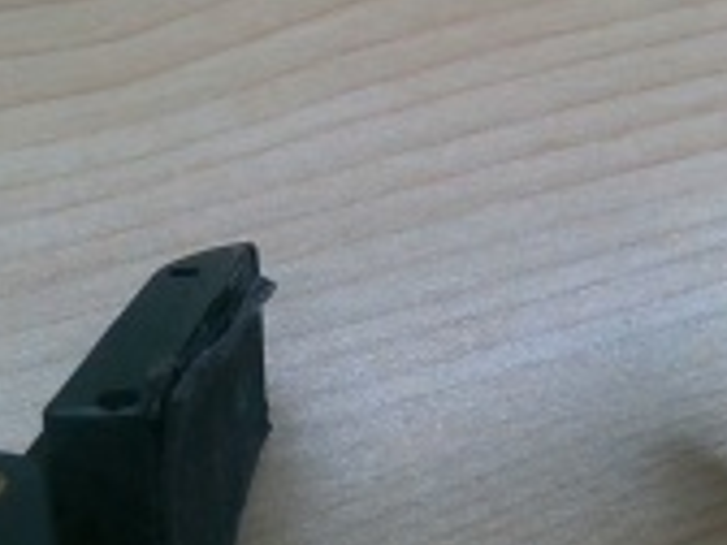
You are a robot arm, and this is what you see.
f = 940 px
Looking through the camera, the spot at <80, 460> is about 6.8 centimetres away.
Weighing the spot at <313, 283> against the spot at <196, 19> for camera distance, the nearer is the spot at <313, 283>.
distance from the spot at <404, 283> to the spot at <313, 283> is roughly 1.2 centimetres
From the look of it, the spot at <149, 162> is 12.9 centimetres from the camera.
